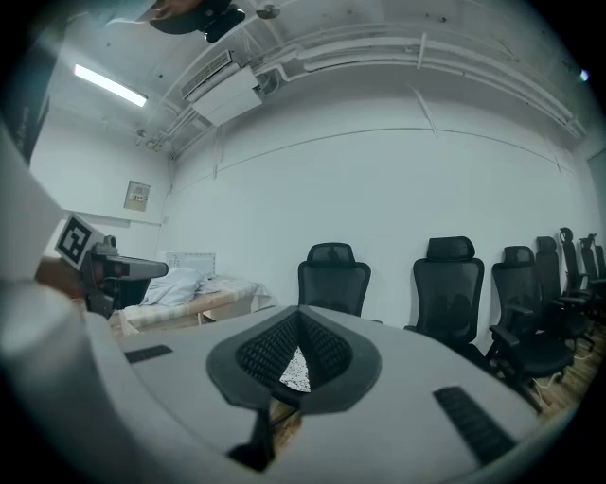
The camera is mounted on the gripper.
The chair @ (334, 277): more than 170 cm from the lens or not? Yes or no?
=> No
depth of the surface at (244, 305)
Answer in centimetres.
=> Roughly 130.9 cm from the viewpoint.
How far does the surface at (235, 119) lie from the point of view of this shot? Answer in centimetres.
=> Estimated at 179.8 cm.
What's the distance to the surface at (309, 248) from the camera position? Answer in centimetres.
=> Around 115.0 cm.
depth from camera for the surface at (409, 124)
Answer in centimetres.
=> Approximately 90.1 cm.
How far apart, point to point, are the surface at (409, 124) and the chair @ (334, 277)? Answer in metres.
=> Just about 1.497 m.
